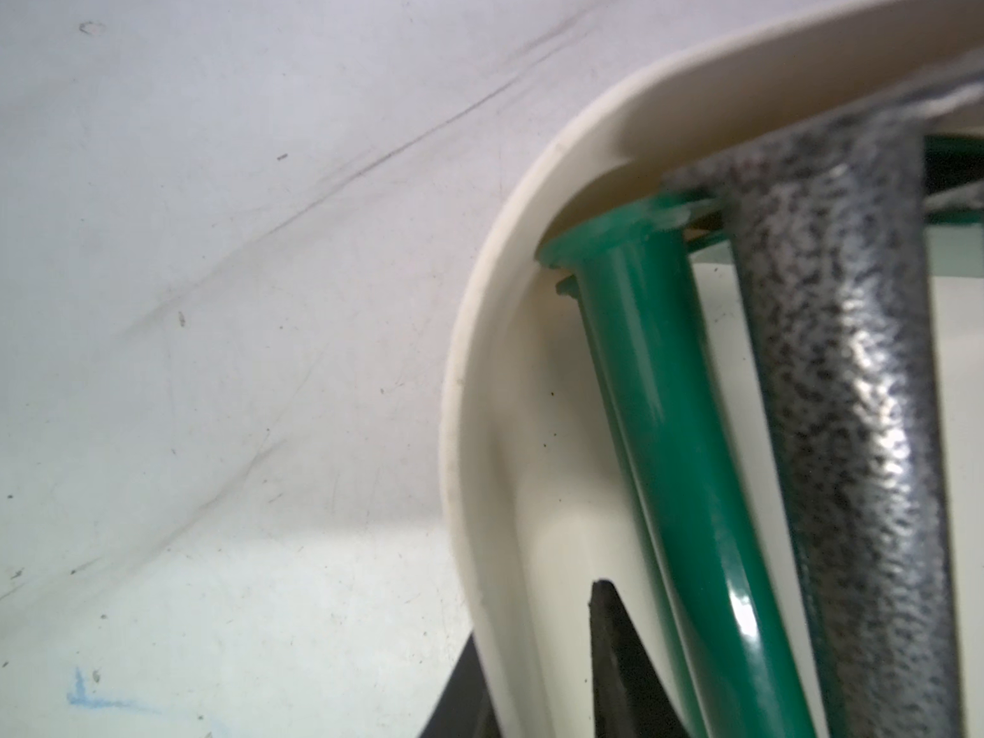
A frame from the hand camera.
Find the gripper displacement, left-right and up-down in the camera view, that aligns it with the speckled grey metal hoe at [821, 184]. Use cm. A rough figure will do.
Right by 4 cm; up by 8 cm.
I want to know how far the speckled grey metal hoe at [821, 184] is from the camera. Use cm. A rough figure will do.
About 6 cm.
